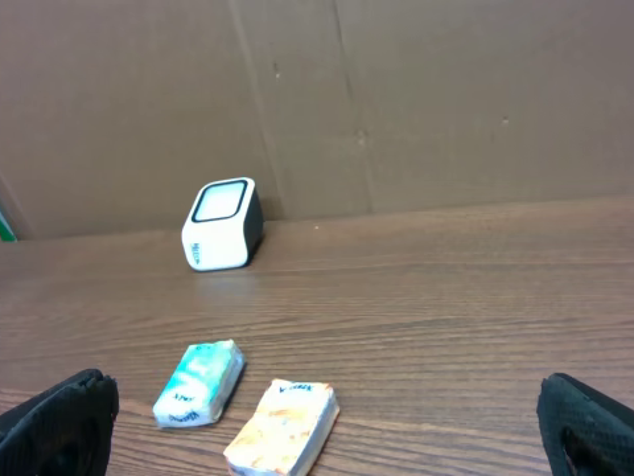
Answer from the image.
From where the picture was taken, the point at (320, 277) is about 514 mm away.
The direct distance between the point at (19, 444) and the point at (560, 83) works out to 582 mm.
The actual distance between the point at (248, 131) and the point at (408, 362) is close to 444 mm.
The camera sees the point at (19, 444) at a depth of 69 mm.
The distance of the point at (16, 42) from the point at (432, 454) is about 871 mm.
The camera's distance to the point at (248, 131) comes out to 659 mm.
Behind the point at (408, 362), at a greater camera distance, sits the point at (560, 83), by 139 mm.
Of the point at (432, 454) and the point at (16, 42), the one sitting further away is the point at (16, 42).
